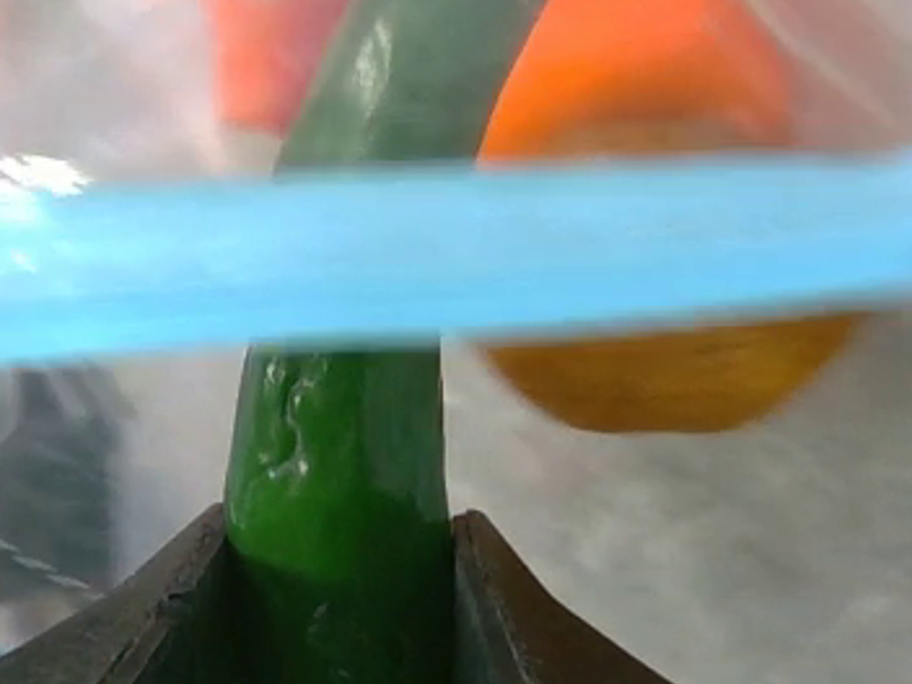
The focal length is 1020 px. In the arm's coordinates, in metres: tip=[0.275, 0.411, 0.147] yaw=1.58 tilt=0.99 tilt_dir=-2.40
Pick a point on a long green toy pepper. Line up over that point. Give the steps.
Long green toy pepper: pixel (338, 506)
Going straight down, the gripper lands at: (759, 405)
Gap right in the picture ≈ 0.020 m, after correcting for the viewing angle (in raw pixels, the point is left of the landing spot)
Gap up in the picture ≈ 0.013 m, after correcting for the viewing angle (in raw pixels, the point is below the landing spot)
Picture right, in the arm's axes = (cos(yaw), sin(yaw)) = (cos(1.58), sin(1.58)) = (-0.009, 1.000)
Picture up, in the arm's axes = (-sin(yaw), cos(yaw)) = (-1.000, -0.009)
Move = gap right * picture right + gap up * picture up = 0.020 * (-0.009, 1.000) + 0.013 * (-1.000, -0.009) = (-0.013, 0.020) m
New position = tip + move = (0.275, 0.411) + (-0.013, 0.020) = (0.262, 0.431) m
Length of the move = sqrt((-0.013)^2 + 0.020^2) = 0.024 m
Lined up before moving (within 0.02 m)? 0.024 >= 0.02, so no
